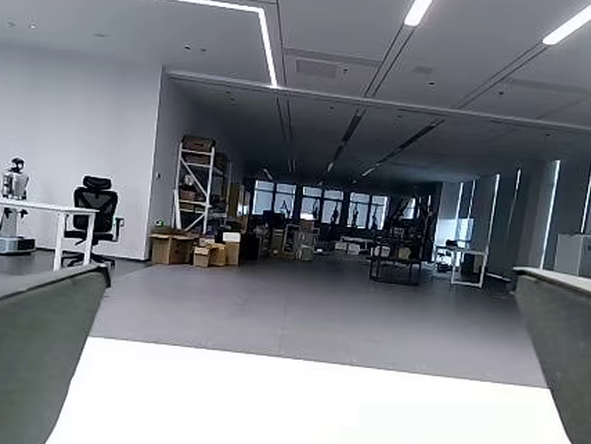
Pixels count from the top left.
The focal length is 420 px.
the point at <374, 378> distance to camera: 44.5 cm
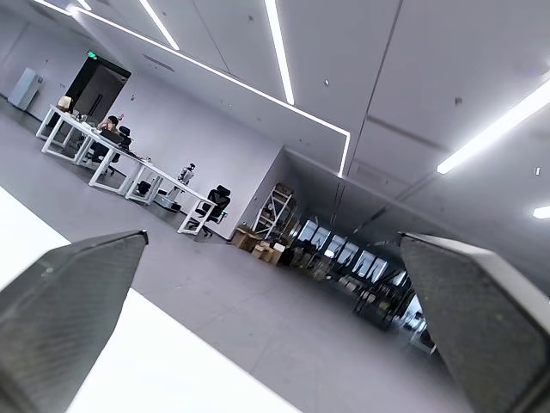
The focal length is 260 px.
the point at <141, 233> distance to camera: 9.5 cm
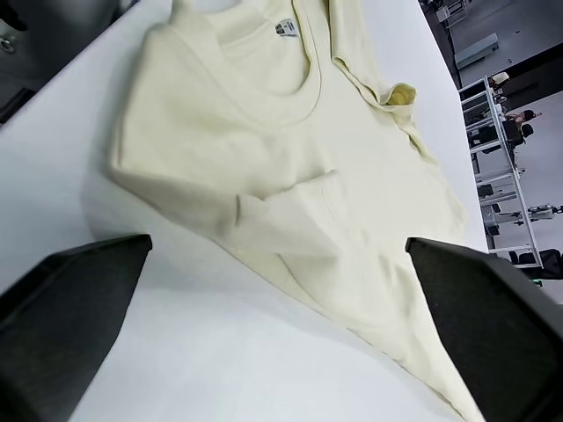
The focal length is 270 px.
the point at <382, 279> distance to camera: 20.9 cm
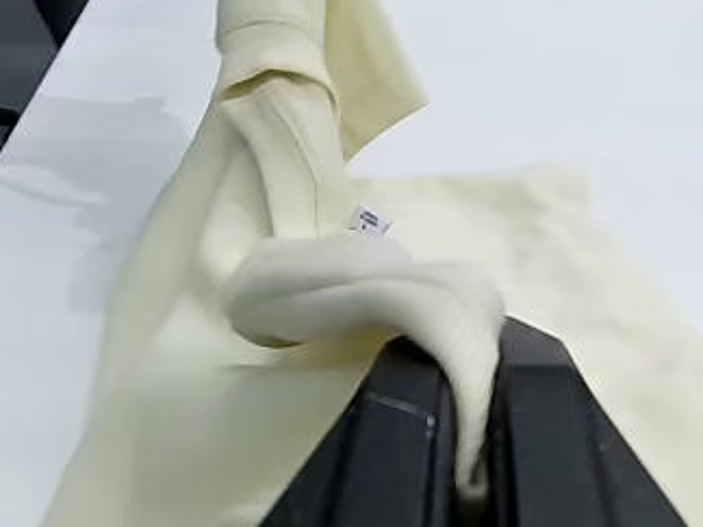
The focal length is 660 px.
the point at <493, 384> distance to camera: 7.5 cm
